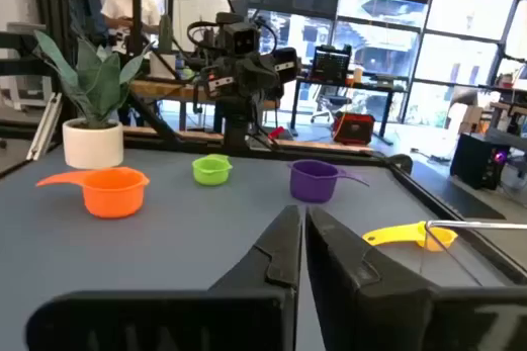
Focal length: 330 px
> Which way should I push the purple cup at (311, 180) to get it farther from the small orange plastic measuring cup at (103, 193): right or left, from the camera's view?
Right.
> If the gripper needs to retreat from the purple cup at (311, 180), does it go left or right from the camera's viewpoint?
Left.
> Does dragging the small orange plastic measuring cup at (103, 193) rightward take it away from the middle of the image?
No.
